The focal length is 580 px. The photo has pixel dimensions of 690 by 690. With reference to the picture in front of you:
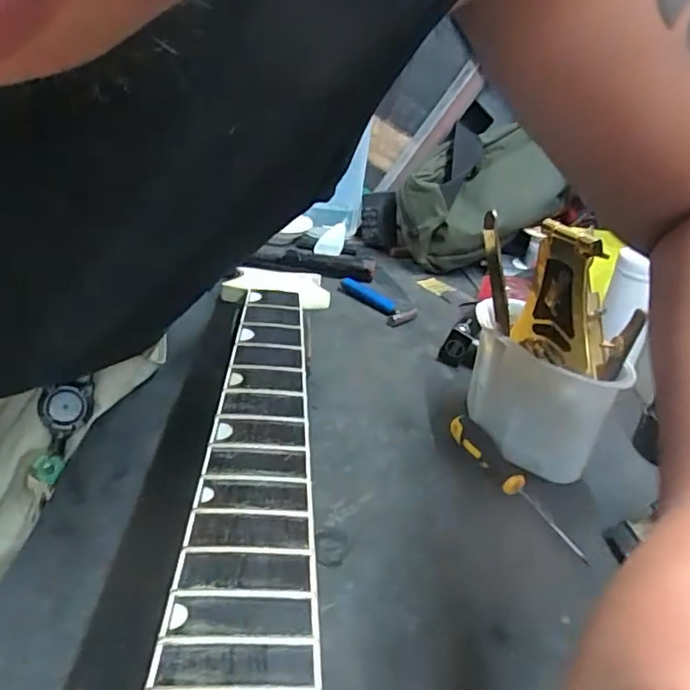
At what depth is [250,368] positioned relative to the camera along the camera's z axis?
359mm

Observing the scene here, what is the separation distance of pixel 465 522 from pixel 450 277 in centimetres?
48.1

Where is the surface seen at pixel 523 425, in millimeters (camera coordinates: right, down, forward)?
(141, 63, 460)

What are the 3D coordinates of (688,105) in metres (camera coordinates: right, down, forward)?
(0.145, -0.101, 0.246)

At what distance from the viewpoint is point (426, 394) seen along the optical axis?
1.785 ft

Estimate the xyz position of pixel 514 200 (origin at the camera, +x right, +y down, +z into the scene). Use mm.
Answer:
(227, -194, 781)

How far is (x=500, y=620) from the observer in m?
0.339

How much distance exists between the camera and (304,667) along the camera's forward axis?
7.40 inches

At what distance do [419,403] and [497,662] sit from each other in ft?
0.813

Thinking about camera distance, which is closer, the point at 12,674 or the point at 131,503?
the point at 12,674

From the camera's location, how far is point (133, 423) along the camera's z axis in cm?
46.0

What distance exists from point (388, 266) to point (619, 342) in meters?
0.408

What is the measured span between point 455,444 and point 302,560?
0.273 metres

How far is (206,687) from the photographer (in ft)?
0.587

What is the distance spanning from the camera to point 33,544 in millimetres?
350

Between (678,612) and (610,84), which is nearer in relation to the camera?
(678,612)

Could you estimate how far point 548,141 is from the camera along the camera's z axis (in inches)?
11.44

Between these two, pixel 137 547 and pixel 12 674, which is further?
pixel 137 547

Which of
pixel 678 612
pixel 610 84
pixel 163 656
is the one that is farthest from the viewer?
pixel 610 84

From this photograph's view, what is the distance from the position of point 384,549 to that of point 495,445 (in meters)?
0.144

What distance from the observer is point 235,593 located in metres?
0.210

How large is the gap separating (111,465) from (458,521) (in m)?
0.250

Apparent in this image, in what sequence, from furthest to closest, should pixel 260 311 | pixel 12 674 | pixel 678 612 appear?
1. pixel 260 311
2. pixel 12 674
3. pixel 678 612
